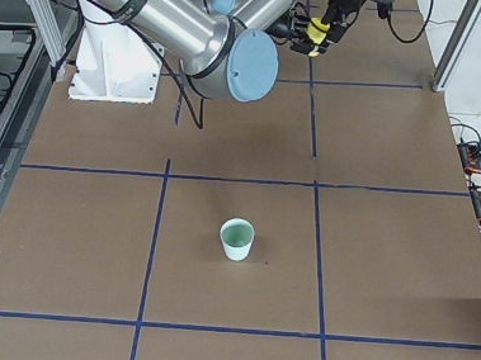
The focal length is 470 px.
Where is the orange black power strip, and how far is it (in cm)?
(480, 189), 130.0 cm
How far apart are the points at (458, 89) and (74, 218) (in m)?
1.319
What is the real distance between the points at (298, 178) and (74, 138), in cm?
64.2
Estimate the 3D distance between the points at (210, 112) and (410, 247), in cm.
67.1
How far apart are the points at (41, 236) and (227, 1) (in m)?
0.750
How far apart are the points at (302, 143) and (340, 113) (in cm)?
17.2
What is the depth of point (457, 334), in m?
1.011
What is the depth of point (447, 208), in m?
1.194
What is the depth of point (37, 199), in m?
1.209
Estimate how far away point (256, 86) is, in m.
0.792
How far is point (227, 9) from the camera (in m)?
1.203
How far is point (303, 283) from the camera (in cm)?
107.8
